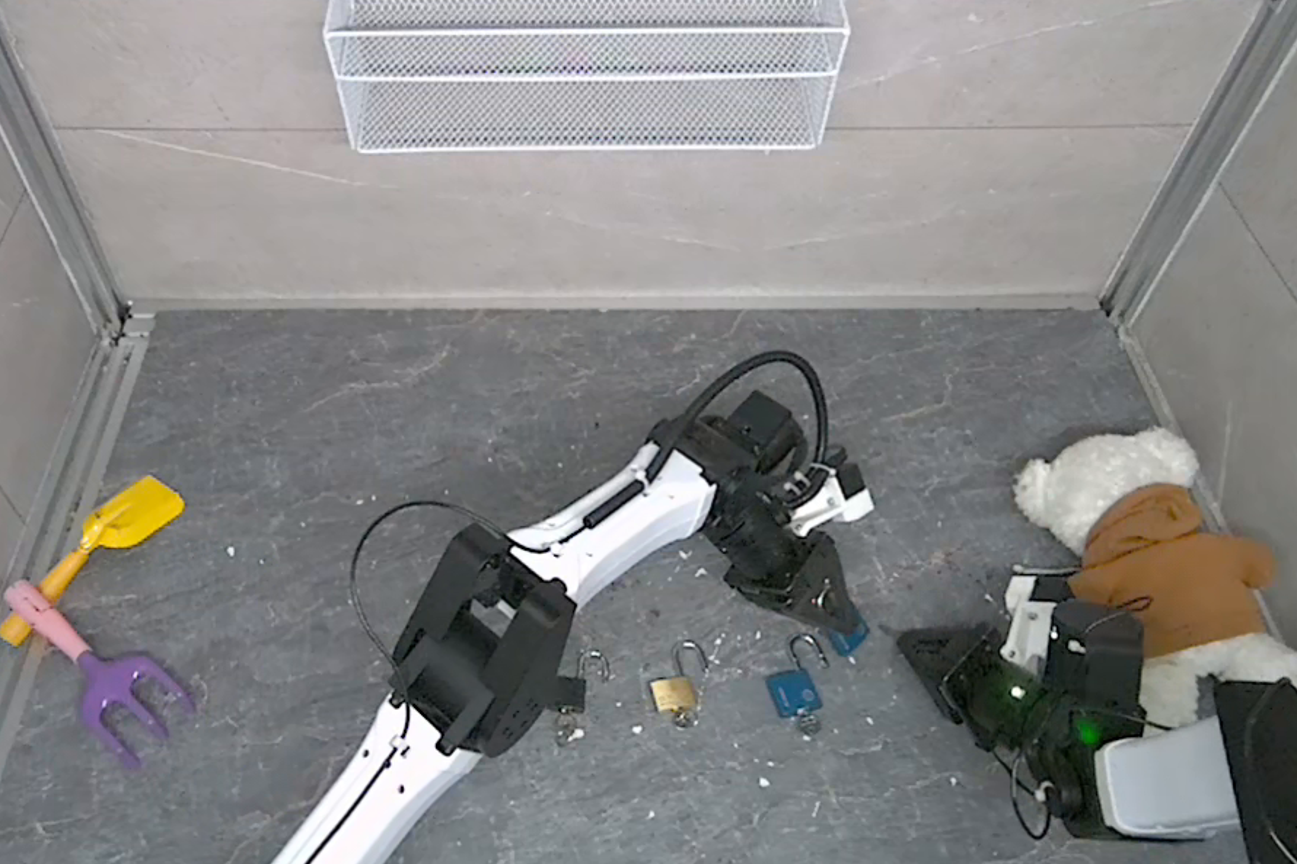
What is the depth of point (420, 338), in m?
1.206
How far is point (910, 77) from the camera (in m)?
1.047
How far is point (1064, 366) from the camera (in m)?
1.188
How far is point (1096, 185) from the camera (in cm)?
115.1
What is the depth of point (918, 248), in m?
1.213
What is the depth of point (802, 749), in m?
0.904
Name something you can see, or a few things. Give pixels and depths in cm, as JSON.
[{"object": "white wire mesh basket", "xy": [407, 70], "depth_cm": 95.5}, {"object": "yellow toy shovel", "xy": [150, 507], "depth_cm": 106.0}]
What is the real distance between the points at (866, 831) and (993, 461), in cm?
41.8
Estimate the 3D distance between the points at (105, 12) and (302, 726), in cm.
67.6
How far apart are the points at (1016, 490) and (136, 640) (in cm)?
84.2
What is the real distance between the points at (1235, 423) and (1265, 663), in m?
0.300
